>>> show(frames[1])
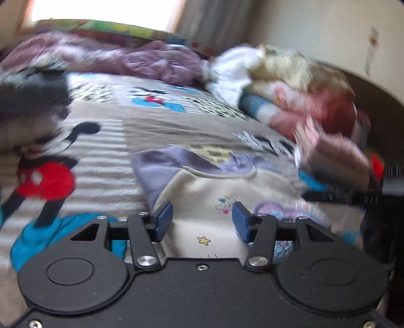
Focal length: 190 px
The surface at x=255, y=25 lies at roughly 60.6 in from the camera.
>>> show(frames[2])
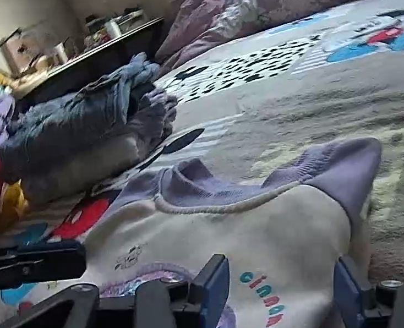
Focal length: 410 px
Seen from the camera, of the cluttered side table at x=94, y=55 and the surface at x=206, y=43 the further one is the cluttered side table at x=94, y=55.
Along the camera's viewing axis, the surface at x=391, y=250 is 7.6 in out.
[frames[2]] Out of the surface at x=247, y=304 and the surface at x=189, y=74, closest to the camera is the surface at x=247, y=304.
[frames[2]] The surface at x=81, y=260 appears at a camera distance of 9.4 in.
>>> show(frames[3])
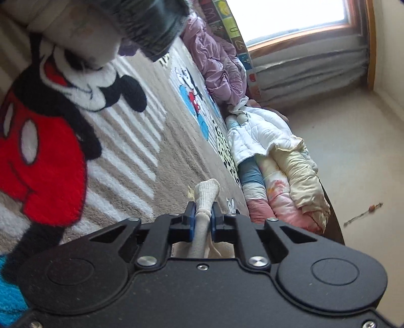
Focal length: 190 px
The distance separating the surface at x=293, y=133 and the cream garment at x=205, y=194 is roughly 70.8 in.
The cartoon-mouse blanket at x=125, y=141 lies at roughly 7.0 in from the camera.
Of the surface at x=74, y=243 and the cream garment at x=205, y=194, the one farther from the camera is the cream garment at x=205, y=194.
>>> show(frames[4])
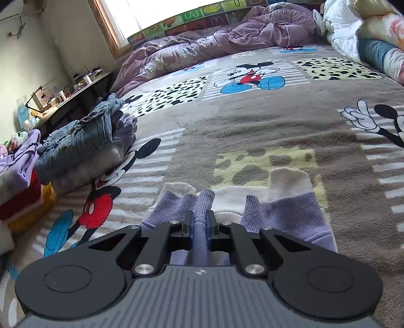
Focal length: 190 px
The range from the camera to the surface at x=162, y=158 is 12.9 in.
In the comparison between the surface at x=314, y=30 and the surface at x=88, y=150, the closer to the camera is the surface at x=88, y=150.
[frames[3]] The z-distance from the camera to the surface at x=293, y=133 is 66.7 in.
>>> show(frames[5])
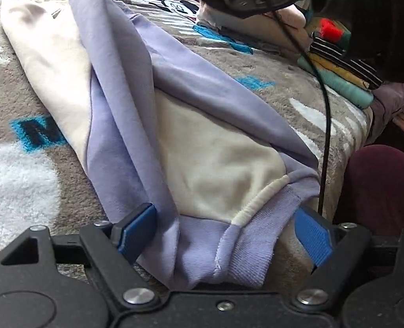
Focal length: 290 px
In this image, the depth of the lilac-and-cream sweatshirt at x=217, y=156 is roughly 8.7 in.
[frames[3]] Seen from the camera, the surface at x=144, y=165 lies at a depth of 7.7 in.
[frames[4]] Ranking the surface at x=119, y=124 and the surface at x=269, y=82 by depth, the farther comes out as the surface at x=269, y=82.
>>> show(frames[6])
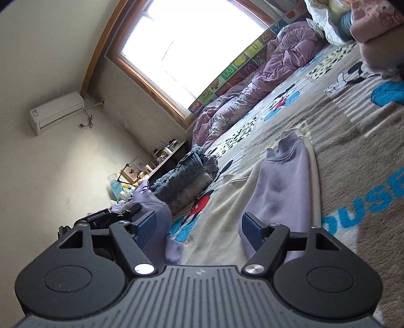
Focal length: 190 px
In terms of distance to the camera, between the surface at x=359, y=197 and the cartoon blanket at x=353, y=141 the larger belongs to the cartoon blanket at x=353, y=141.
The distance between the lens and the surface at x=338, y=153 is 7.9 in.
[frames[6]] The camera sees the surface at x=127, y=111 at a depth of 91.8 in.
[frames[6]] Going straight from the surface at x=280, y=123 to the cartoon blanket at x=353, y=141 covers 12.4 in.
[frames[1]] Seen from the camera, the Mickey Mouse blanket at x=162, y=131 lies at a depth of 14.8 in.
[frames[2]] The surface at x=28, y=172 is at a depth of 22.1 in.
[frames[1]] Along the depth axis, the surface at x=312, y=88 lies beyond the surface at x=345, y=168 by 9.2 in.
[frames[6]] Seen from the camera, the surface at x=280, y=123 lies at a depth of 19.1 in.
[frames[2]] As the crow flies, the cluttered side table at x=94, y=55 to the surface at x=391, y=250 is 68.5 in.
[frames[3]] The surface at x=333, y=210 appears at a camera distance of 44.1 in.
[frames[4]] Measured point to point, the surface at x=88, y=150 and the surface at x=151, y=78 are 39.5 in apart.
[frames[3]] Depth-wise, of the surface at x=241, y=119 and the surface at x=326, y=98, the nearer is the surface at x=241, y=119.
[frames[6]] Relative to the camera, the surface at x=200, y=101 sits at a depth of 73.0 in.
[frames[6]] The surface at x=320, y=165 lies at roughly 8.7 in from the camera.
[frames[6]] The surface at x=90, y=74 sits 80.3 in from the camera.
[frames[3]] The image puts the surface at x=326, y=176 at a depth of 52.2 in.
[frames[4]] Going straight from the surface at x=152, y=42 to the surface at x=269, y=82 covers 47.3 in.
